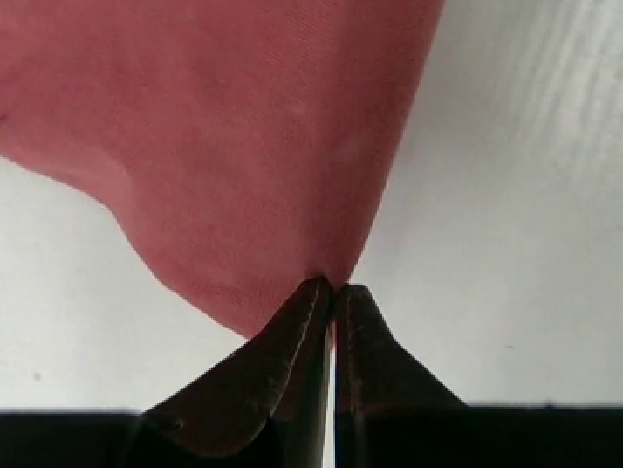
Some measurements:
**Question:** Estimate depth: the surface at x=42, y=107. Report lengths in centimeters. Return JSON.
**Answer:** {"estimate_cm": 21.1}

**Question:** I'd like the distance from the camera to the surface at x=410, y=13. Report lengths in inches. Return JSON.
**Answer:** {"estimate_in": 6.9}

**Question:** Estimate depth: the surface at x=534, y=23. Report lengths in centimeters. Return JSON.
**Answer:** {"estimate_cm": 17.7}

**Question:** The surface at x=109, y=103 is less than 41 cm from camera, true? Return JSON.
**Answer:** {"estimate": true}

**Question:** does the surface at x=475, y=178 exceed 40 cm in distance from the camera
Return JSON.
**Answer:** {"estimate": false}

